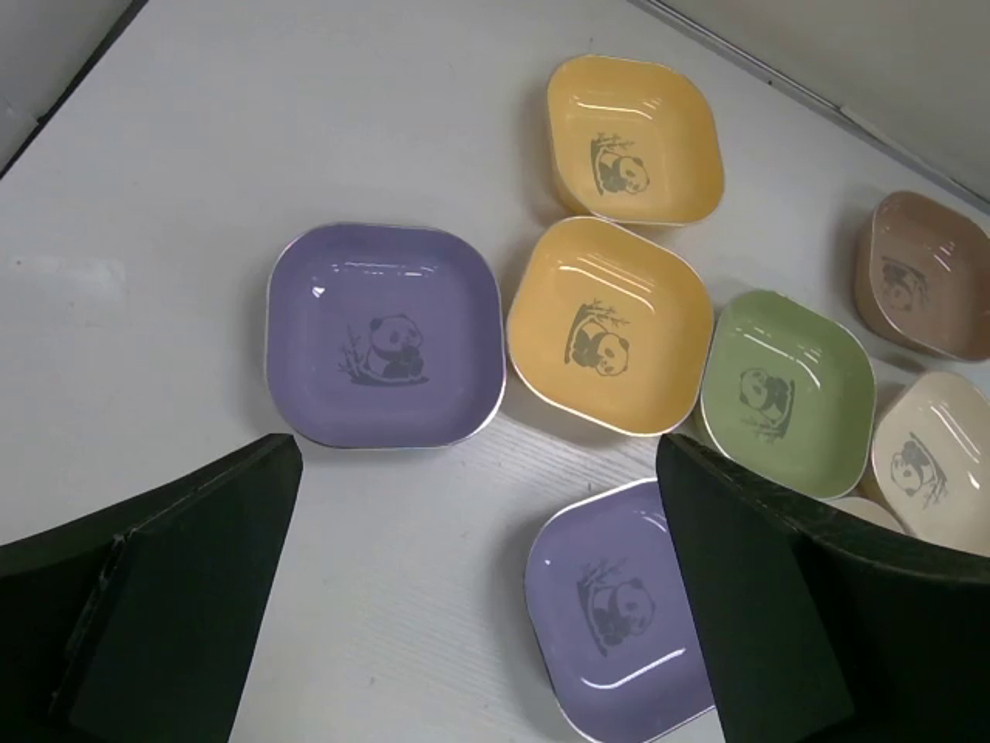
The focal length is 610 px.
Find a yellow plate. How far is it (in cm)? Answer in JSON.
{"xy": [610, 318], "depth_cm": 44.5}
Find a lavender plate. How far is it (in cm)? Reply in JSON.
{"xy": [387, 349], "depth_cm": 39.7}
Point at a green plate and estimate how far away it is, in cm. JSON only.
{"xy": [789, 387], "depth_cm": 47.6}
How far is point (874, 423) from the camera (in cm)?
47.3
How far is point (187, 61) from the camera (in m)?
0.412
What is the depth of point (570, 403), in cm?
41.3
